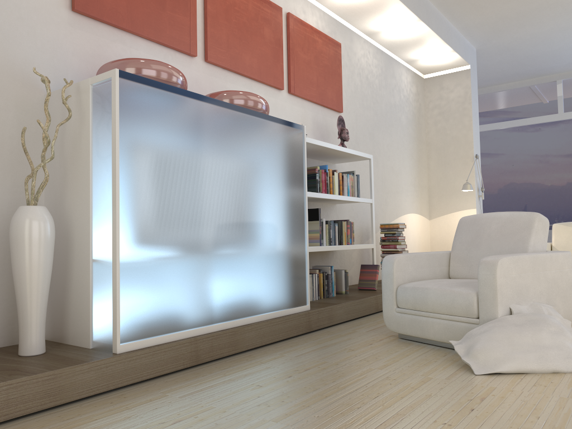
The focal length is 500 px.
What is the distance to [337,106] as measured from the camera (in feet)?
18.0

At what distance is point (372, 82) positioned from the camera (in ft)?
20.7

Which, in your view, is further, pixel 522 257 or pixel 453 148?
pixel 453 148

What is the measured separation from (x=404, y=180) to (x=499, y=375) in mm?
4733

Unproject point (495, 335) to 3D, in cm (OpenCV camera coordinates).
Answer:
(110, 64, 260)

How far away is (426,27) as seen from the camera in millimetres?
6017

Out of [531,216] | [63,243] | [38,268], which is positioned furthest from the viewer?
[531,216]

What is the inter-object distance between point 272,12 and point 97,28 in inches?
76.3

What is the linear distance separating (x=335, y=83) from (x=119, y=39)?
276 centimetres

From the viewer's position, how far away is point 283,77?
4687 millimetres

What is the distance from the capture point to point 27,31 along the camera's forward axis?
9.15 feet

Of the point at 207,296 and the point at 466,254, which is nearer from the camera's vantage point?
the point at 207,296

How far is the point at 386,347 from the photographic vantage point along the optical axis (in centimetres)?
314

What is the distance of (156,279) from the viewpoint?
2.59m

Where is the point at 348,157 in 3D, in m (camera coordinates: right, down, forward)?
(0.64, -0.58, 5.06)

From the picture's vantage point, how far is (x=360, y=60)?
6.05 metres

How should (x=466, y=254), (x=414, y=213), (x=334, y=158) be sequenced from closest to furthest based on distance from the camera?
(x=466, y=254) → (x=334, y=158) → (x=414, y=213)

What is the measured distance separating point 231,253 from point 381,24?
409 cm

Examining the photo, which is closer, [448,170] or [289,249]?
[289,249]

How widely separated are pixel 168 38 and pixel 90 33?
2.01 feet

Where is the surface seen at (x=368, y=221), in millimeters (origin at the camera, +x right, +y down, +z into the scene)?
(1012, 85, 6044)

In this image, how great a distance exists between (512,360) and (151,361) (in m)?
1.81

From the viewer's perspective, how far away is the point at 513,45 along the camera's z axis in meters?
7.57
